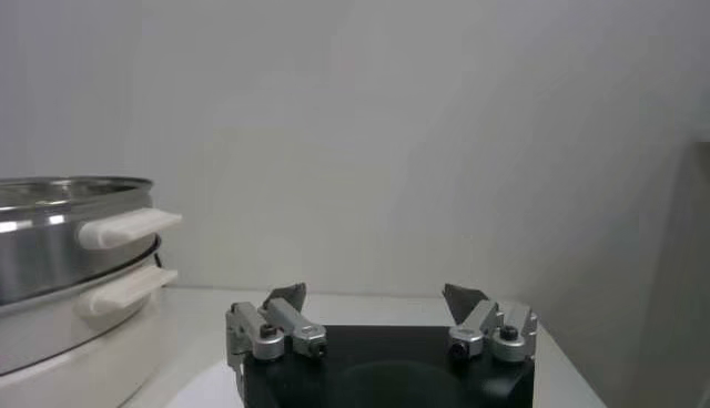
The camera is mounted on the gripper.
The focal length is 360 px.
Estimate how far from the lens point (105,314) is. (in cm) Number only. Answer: 33.9
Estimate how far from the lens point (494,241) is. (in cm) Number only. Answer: 57.7
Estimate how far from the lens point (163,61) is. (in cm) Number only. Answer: 61.0
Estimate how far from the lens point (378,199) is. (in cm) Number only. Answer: 59.3
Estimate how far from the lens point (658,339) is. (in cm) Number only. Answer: 57.2
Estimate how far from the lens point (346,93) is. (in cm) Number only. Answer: 57.7
